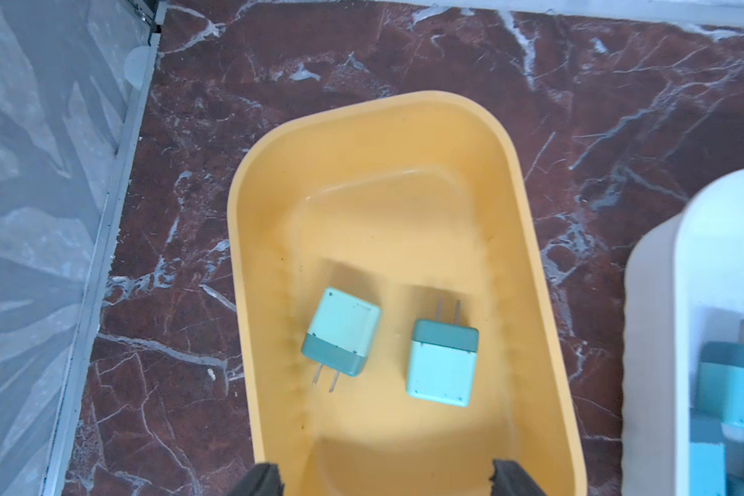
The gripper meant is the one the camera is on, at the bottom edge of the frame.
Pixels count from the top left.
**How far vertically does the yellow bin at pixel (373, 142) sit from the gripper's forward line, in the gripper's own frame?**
6.7 centimetres up

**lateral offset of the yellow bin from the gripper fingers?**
0.7 centimetres left

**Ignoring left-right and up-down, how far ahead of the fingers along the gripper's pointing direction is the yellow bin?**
17.1 centimetres

